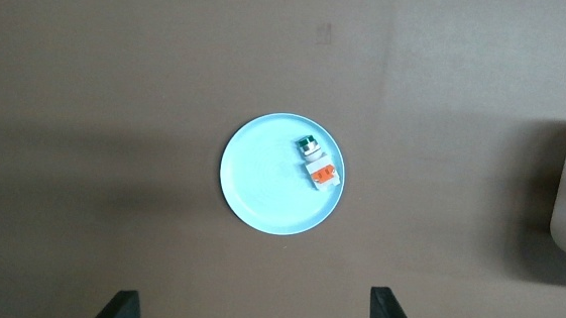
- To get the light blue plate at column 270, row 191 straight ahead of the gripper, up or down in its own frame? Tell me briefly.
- It's down in the gripper's frame.
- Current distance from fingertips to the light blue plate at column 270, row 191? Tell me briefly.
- 434 millimeters in a straight line.
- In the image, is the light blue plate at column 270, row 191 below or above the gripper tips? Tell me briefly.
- In the image, the light blue plate at column 270, row 191 is above the gripper tips.
